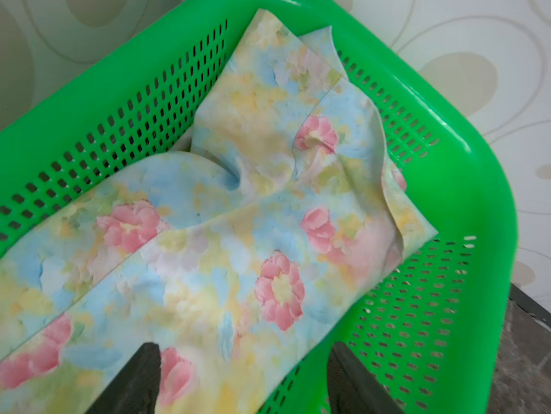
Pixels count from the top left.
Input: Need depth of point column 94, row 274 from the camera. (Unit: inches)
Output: About 5.8 inches.
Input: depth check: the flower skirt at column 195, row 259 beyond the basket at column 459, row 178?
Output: No.
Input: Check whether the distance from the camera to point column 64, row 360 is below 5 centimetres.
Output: No.
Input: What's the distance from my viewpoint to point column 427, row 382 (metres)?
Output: About 0.164 metres.
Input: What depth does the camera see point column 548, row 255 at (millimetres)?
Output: About 322 millimetres.
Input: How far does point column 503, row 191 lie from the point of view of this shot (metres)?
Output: About 0.218 metres.
